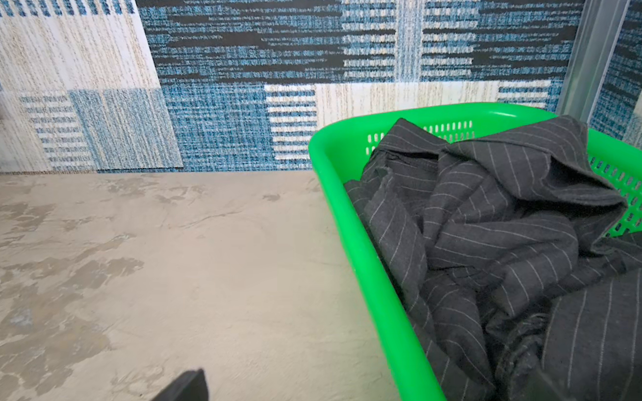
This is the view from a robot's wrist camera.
the green basket near (325, 169) camera range (metres): 0.26
which nearer the spot at (21, 126) or the spot at (159, 238): spot at (159, 238)
the spot at (333, 349) camera range (metres): 0.24
